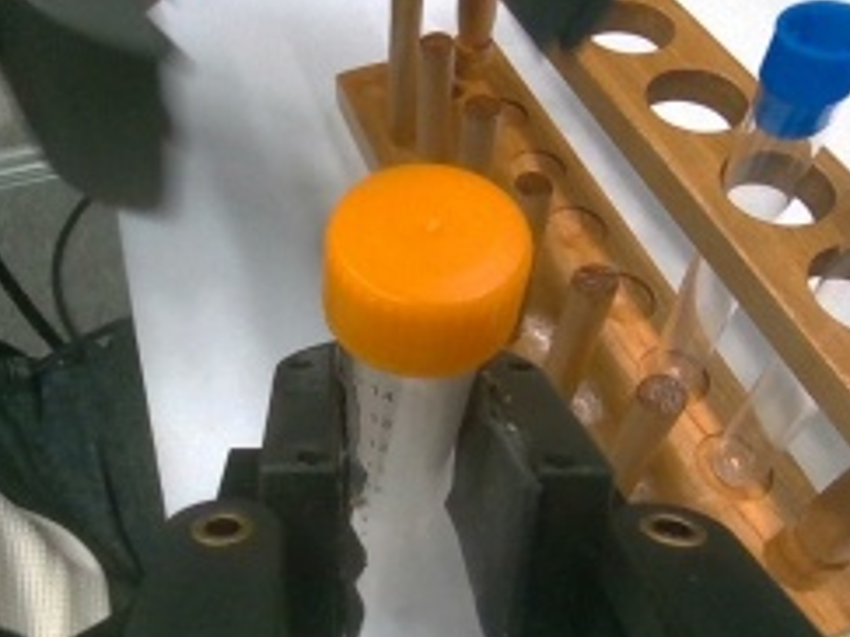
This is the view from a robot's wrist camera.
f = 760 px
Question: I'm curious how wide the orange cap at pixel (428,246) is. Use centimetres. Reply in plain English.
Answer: The orange cap at pixel (428,246) measures 1.6cm across.

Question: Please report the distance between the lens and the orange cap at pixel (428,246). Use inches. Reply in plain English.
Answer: From where the picture was taken, the orange cap at pixel (428,246) is about 2.4in away.

